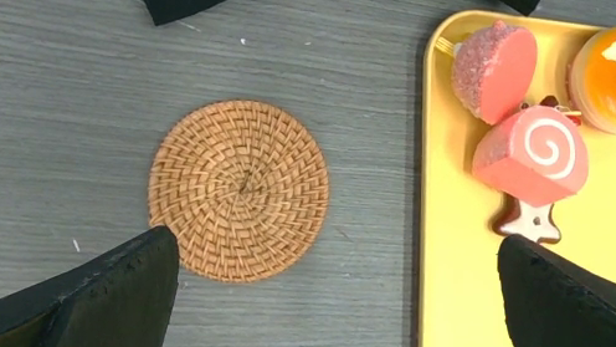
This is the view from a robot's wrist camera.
> Moving the pink roll which way, left or right, would make it more off-centre in the picture?
Right
> Scanning this image right to left, as in Arabic, would you reach the pink roll before or after the centre?
Before
